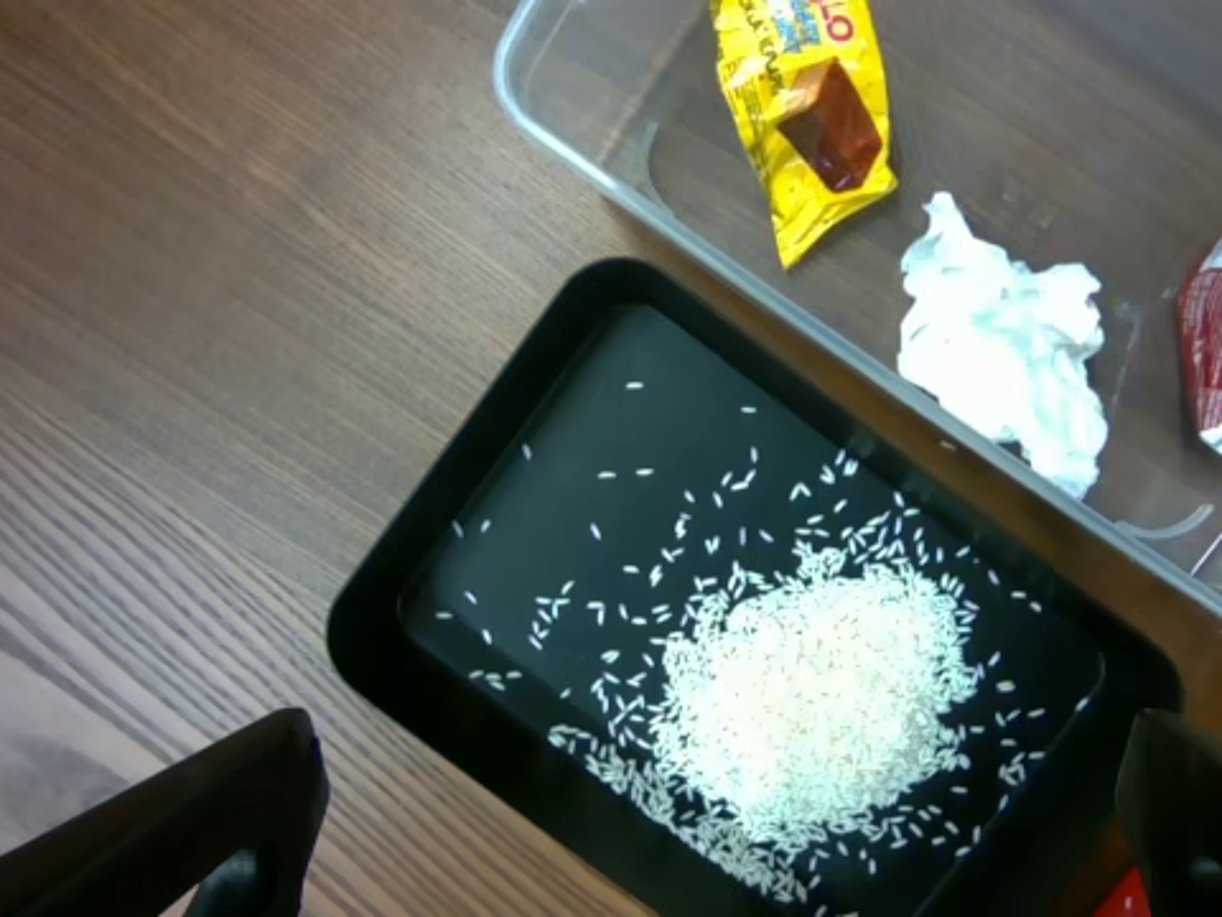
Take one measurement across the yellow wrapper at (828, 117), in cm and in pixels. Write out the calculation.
Actual span ≈ 5.3 cm
Endpoints: (740, 135), (887, 106)
Span in pixels = √((887 - 740)² + (135 - 106)²) = 150 px
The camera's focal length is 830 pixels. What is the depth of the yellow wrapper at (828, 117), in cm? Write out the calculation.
Depth = focal length × actual span / span in pixels = 830 × 5.3 / 150 = 29.3 cm
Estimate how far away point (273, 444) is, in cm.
33.6
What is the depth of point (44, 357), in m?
0.336
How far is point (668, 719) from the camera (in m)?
0.335
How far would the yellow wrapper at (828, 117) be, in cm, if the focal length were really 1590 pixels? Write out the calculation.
Depth = focal length × actual span / span in pixels = 1590 × 5.3 / 150 = 56.2 cm
